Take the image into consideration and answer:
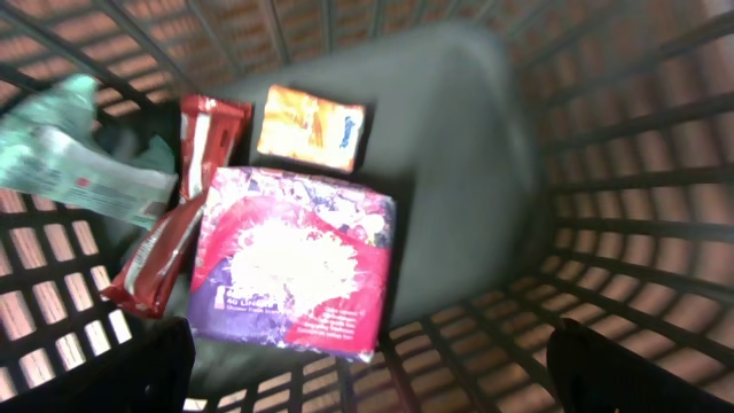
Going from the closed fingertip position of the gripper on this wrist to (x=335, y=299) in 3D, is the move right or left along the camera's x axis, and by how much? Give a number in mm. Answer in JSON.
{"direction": "left", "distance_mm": 23}

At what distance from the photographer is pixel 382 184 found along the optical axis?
31.6 cm

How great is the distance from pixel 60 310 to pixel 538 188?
0.366 m

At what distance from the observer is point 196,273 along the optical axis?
0.836ft

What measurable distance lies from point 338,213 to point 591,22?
203mm

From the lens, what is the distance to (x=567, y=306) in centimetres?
25.6

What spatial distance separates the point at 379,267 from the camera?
26.0cm

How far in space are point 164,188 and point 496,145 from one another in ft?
0.883

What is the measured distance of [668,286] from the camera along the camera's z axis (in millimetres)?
220

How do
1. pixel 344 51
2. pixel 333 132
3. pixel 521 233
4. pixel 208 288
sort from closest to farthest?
pixel 208 288, pixel 333 132, pixel 344 51, pixel 521 233

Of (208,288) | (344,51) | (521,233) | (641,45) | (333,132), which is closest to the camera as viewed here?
(641,45)

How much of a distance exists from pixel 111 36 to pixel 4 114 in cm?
8.0

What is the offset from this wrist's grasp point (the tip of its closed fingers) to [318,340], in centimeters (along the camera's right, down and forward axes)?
(-3.5, 5.8, 16.1)

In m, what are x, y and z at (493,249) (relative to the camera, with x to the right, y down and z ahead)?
(0.108, 0.037, 0.326)

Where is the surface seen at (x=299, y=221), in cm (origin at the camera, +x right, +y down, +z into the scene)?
(-4.8, 1.0, 25.3)

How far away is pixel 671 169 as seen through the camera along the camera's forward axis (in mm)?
216

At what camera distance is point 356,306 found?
25.8cm

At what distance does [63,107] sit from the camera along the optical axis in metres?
0.210

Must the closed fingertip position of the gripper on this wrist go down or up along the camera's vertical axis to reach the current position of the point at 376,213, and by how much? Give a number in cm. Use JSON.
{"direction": "up", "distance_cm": 2.9}

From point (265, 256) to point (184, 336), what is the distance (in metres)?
0.158

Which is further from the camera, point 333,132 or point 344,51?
point 344,51

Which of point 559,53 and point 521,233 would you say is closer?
point 559,53

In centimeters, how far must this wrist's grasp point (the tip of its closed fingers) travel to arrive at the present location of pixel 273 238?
16.8

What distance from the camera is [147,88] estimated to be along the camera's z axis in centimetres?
25.8

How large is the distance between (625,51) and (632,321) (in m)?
0.160

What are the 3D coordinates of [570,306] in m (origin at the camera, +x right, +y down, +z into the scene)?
(0.138, 0.069, 0.255)

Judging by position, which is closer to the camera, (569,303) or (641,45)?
(641,45)
